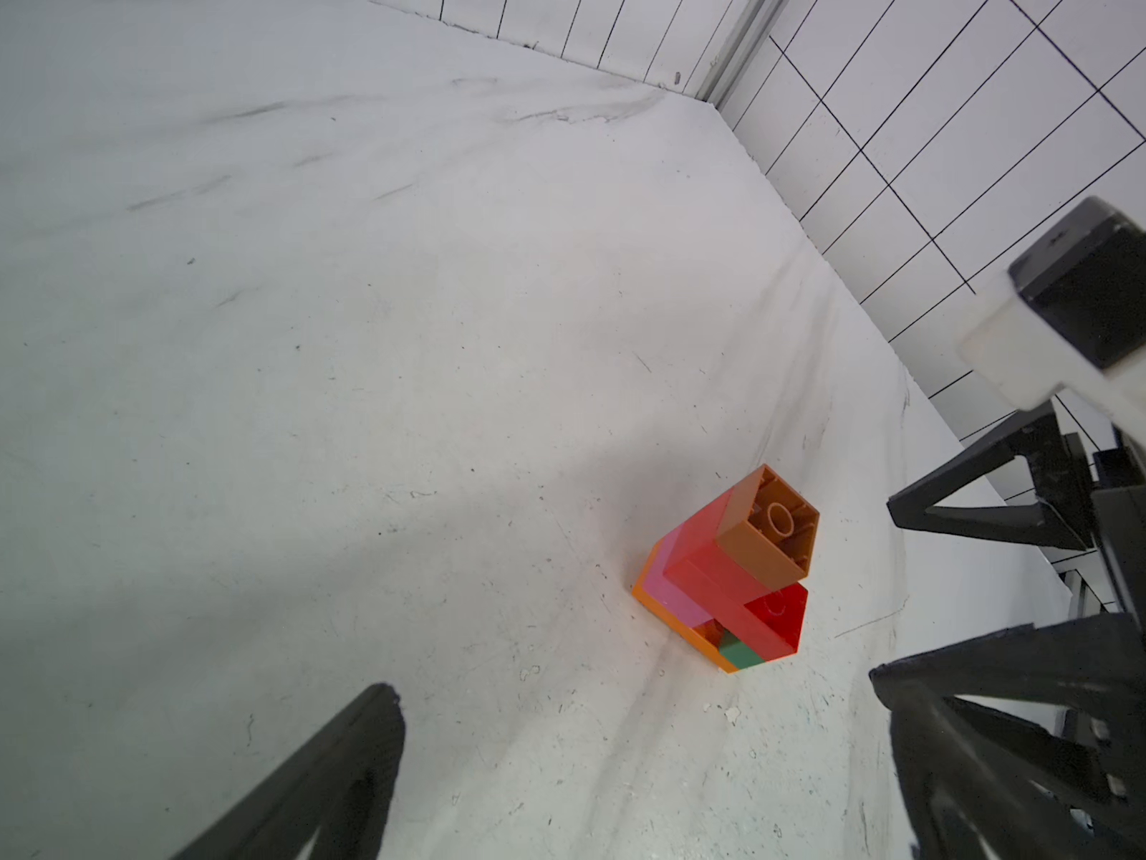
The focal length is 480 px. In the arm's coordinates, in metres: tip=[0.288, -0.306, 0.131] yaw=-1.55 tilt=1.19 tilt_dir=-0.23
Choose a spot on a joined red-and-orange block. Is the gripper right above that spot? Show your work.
Joined red-and-orange block: at (721, 577)
Spot straight below the gripper: (478, 758)
Gap right in the picture ≈ 0.073 m
Gap up in the picture ≈ 0.059 m
Picture right, in the arm's axes = (cos(yaw), sin(yaw)) = (cos(-1.55), sin(-1.55)) = (0.021, -1.000)
Picture up, in the arm's axes = (-sin(yaw), cos(yaw)) = (1.000, 0.021)
Move = gap right * picture right + gap up * picture up = 0.073 * (0.021, -1.000) + 0.059 * (1.000, 0.021) = (0.061, -0.072) m
Target = tip + move = (0.288, -0.306) + (0.061, -0.072) = (0.349, -0.378) m
Length of the move = sqrt(0.061^2 + (-0.072)^2) = 0.094 m
Lined up (within 0.02 m)? 0.094 >= 0.02, so no
